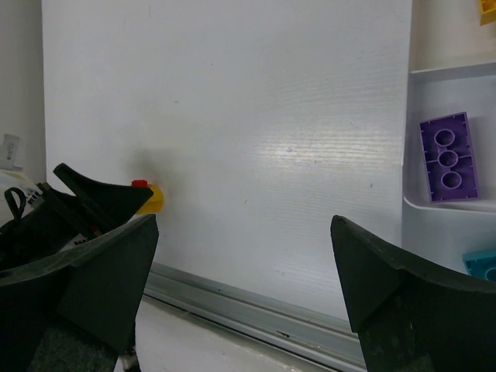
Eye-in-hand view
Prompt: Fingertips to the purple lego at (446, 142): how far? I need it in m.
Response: 0.176 meters

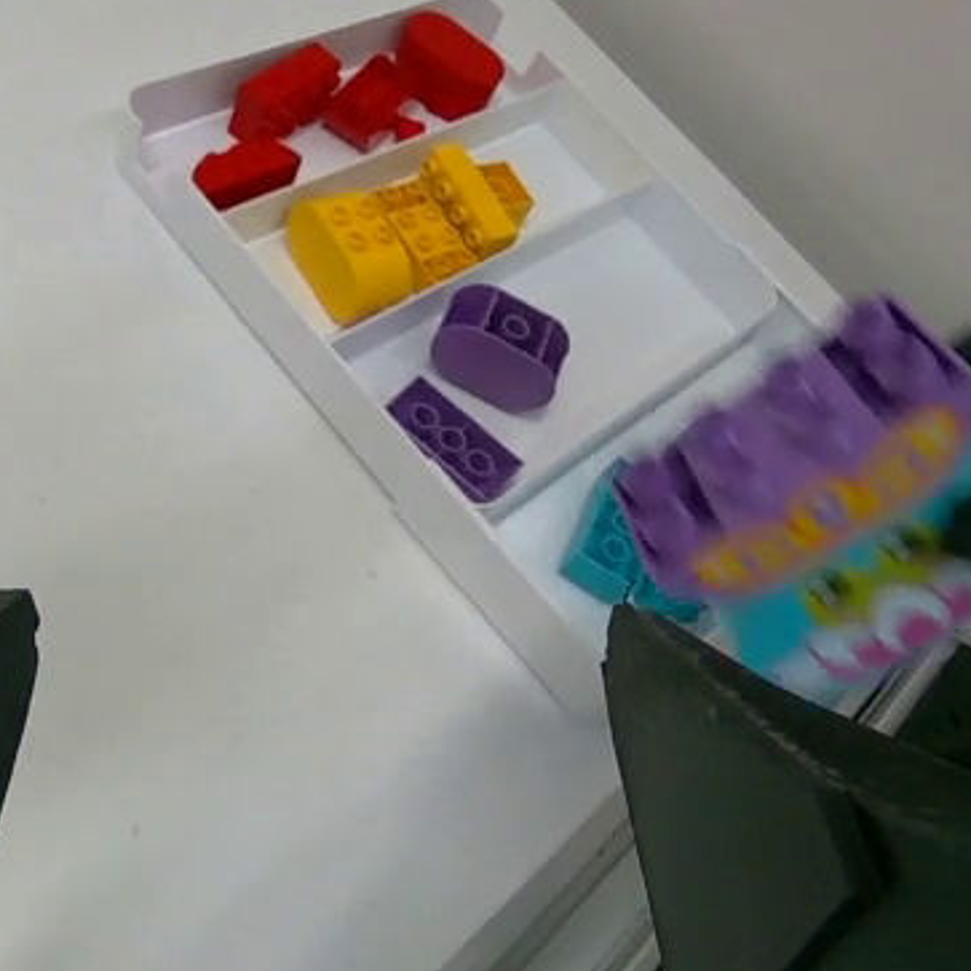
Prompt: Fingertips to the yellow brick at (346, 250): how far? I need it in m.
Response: 0.358 meters

